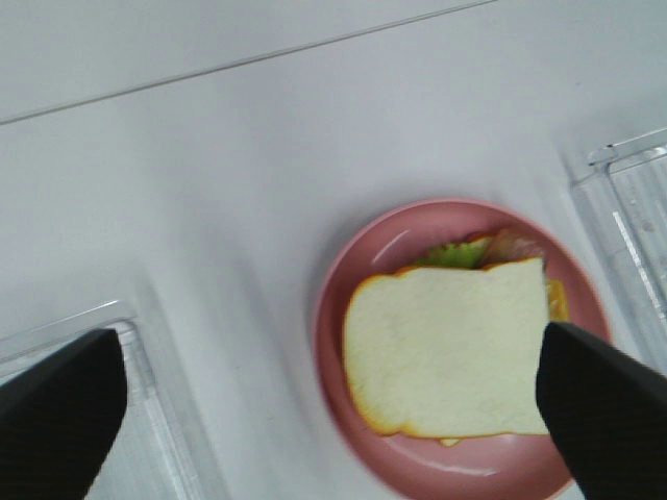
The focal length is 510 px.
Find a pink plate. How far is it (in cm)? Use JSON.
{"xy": [498, 468], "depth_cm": 35.2}
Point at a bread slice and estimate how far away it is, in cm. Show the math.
Location: (443, 343)
Opposite edges: (442, 269), (451, 437)
Apparent span = √((451 − 442)² + (437 − 269)²) = 168 px
Real span ≈ 10.0 cm
Depth = focal length × real span ÷ apparent span = 510 × 10.0 ÷ 168 = 30.4 cm
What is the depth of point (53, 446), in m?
0.09
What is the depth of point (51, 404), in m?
0.09
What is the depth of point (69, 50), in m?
0.36
